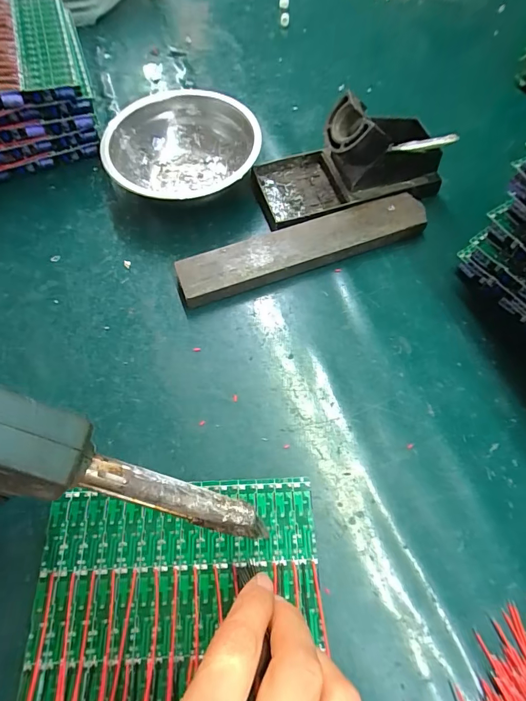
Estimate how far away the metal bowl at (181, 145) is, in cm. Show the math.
Opposite edges: (99, 145), (261, 145)
True span: about 14.1 cm
Span in the image = 261 - 99 = 162 px
Focal length: about 390 px
Depth = focal length * true span / span in the image = 390 * 14.1 / 162 = 33.9 cm
